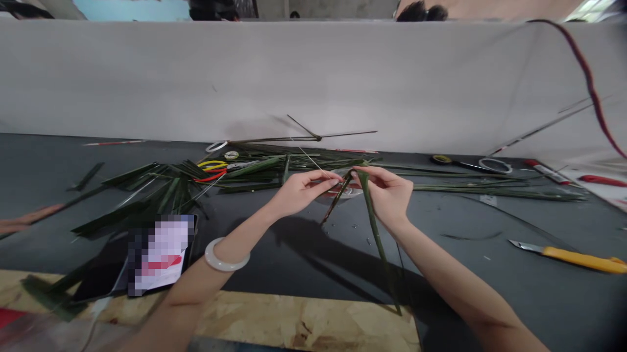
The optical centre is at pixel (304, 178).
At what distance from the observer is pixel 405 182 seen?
207mm

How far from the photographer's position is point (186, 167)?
50.7 cm

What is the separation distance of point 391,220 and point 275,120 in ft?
1.664

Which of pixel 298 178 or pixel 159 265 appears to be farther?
pixel 159 265

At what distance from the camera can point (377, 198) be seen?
8.34 inches

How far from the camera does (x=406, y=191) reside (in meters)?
0.206

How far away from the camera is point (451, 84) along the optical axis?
0.501 meters

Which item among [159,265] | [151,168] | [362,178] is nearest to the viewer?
[362,178]

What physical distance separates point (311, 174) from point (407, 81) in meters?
0.576

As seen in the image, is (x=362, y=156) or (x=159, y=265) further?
(x=362, y=156)

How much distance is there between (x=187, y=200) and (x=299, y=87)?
1.763 feet

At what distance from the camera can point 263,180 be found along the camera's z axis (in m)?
0.461

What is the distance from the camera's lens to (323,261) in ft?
0.996

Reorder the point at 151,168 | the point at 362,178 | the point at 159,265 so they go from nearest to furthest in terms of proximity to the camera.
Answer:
the point at 362,178 < the point at 159,265 < the point at 151,168

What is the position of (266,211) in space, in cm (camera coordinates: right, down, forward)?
(-5.3, 6.2, 21.9)

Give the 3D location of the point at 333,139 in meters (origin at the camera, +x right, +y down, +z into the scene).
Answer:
(0.106, -0.183, 0.555)

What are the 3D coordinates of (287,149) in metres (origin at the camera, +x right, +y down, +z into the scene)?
(-0.061, -0.132, 0.554)

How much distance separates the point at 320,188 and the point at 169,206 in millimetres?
417

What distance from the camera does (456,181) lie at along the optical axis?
0.482m

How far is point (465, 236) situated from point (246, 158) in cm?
62.9

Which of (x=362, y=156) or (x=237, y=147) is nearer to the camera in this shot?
(x=362, y=156)

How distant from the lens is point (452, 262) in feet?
0.694

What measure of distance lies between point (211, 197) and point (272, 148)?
0.294 meters
